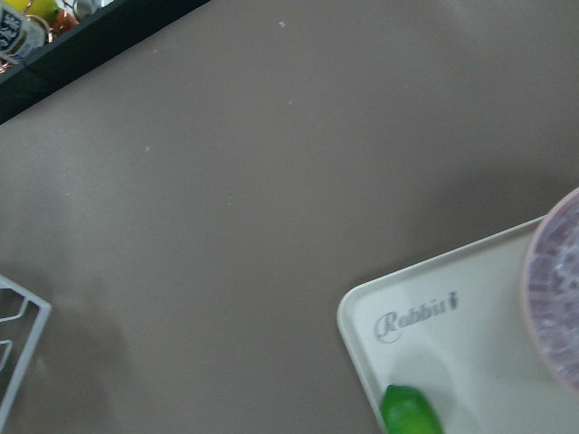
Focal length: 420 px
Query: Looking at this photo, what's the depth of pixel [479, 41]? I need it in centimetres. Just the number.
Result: 42.9
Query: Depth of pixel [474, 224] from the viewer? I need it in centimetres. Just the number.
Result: 40.9
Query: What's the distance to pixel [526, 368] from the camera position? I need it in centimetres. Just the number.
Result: 38.3
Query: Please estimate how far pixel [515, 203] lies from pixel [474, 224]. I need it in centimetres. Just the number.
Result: 4.2
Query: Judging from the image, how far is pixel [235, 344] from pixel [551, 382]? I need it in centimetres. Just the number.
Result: 30.2
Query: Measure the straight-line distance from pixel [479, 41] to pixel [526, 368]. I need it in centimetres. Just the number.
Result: 32.2
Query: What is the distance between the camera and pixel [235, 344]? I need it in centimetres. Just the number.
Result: 44.7
